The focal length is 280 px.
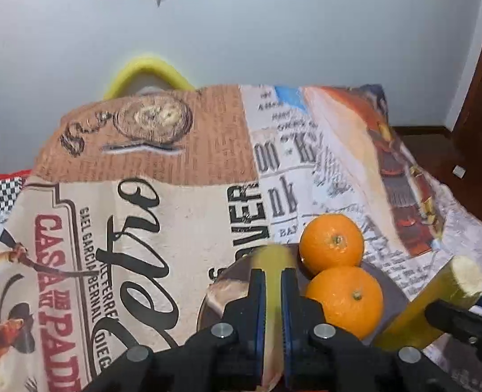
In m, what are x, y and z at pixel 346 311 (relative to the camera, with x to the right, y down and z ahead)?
(0.075, 0.083, 0.175)

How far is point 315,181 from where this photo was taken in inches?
13.44

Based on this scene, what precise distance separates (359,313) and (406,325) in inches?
1.46

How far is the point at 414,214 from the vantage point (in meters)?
0.307

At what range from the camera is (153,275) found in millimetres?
249

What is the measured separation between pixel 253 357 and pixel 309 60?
133.8cm

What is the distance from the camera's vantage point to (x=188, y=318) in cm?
22.0

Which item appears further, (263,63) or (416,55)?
(416,55)

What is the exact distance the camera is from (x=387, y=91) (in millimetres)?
1381

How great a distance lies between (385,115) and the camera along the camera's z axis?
122.1 cm

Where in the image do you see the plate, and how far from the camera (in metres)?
(393, 292), 0.222 metres

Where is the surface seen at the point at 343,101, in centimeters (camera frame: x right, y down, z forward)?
(18.3, -17.4, 45.5)

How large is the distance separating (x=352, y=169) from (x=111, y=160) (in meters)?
0.327

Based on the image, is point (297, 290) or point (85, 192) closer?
point (297, 290)

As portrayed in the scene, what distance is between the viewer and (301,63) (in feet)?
3.843

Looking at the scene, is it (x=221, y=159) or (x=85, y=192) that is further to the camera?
(x=221, y=159)

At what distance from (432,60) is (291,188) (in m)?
1.711

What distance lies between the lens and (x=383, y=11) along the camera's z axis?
1024 mm
